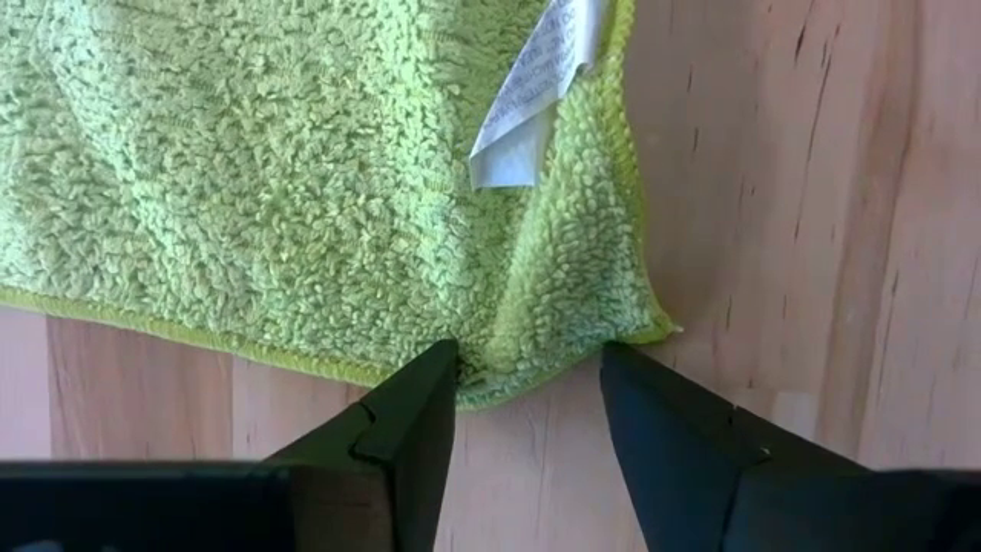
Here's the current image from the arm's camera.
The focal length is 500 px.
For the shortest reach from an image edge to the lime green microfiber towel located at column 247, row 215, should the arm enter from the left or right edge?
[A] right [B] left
B
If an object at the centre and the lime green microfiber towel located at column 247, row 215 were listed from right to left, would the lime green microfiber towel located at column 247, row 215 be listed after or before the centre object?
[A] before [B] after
B
